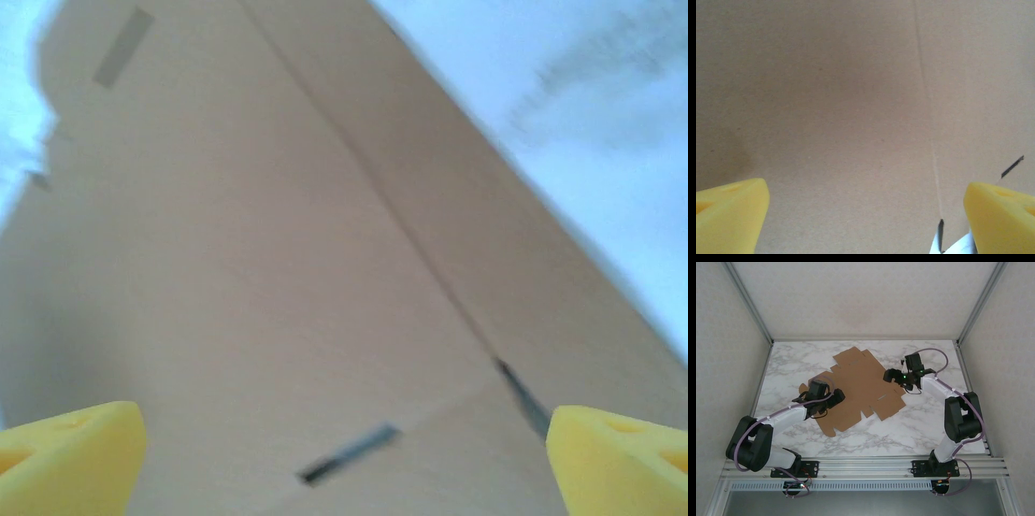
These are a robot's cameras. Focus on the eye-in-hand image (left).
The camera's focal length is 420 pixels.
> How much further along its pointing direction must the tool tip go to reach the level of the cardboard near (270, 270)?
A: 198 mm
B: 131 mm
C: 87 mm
B
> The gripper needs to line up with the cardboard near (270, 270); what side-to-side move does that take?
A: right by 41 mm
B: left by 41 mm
B
